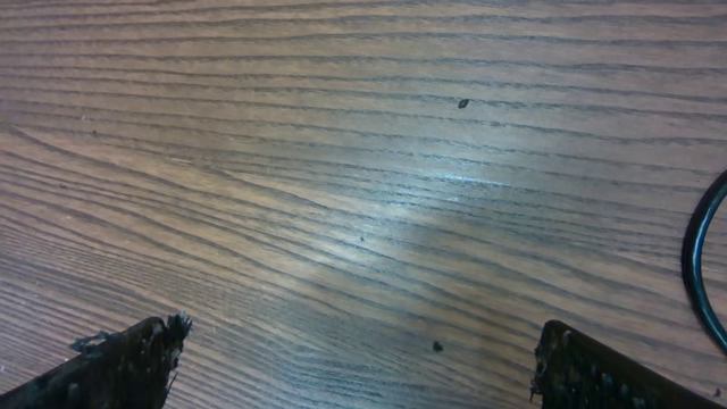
- What is the depth value of the point at column 358, row 77?
A: 18 cm
B: 37 cm
C: 78 cm
- A: 18 cm
- In terms of depth, which comes first from the camera: the point at column 30, row 268 or the point at column 521, row 169?
A: the point at column 521, row 169
B: the point at column 30, row 268
- A: the point at column 521, row 169
- Is the separation between the point at column 231, row 153 and the camera under 38 cm?
A: Yes
B: No
- A: Yes
